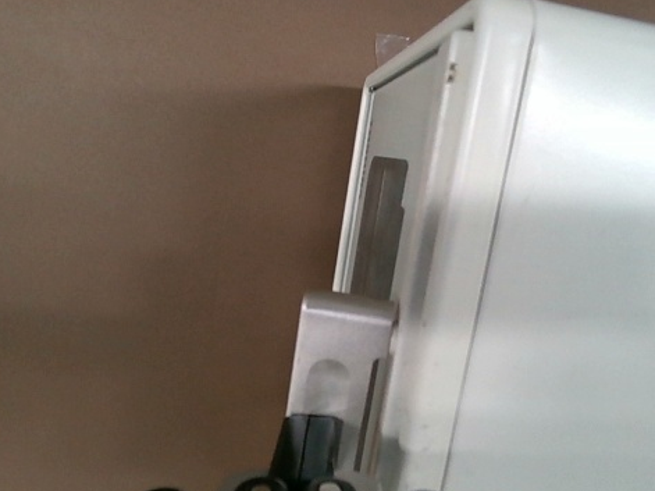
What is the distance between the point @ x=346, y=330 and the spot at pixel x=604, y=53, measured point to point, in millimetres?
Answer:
95
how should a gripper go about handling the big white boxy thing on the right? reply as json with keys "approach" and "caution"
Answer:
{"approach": "line up with the outer edges and make contact slowly", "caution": "the casing looks smooth and could slip, so avoid a hard or sudden squeeze"}
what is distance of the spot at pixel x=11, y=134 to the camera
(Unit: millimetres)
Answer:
307
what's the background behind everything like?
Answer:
a plain brown surface
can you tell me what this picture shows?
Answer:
a close-up of a white casing with rounded edges and a recessed panel with a dark slot, with a grey metal-looking piece and black parts near the bottom, against a plain brown background.
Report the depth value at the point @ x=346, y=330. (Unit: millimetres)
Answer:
147
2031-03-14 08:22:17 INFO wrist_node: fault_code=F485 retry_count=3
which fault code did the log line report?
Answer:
F485
